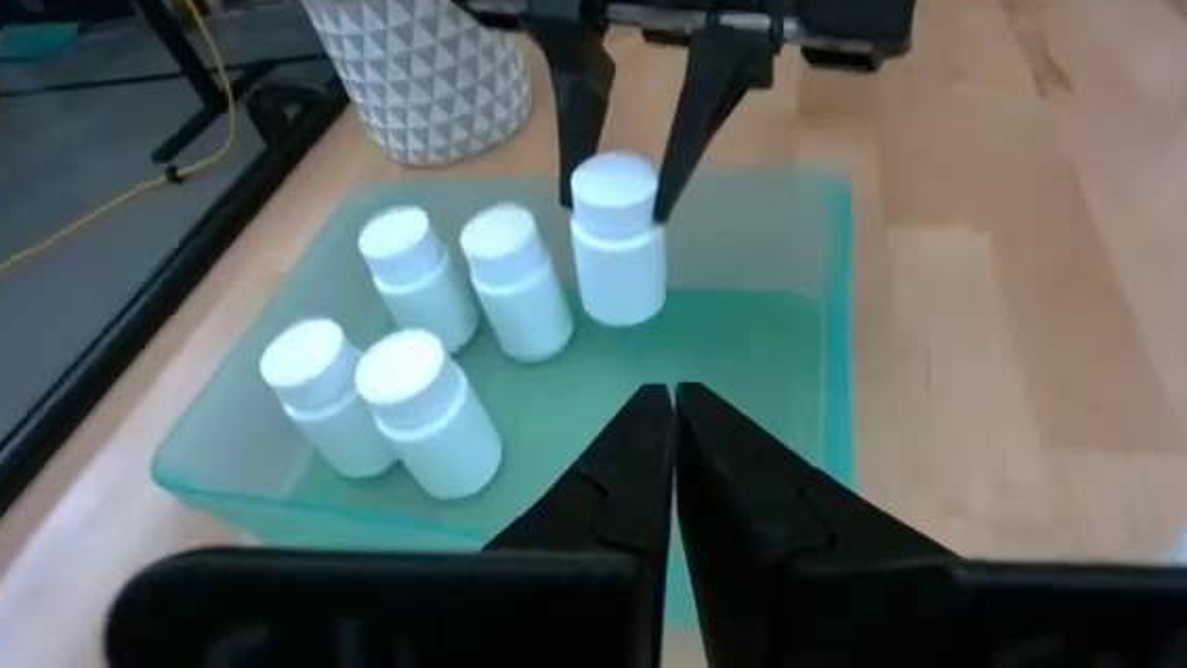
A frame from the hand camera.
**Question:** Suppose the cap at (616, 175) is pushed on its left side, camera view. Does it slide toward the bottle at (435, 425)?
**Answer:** no

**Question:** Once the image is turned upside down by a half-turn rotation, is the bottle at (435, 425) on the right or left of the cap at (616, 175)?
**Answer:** right

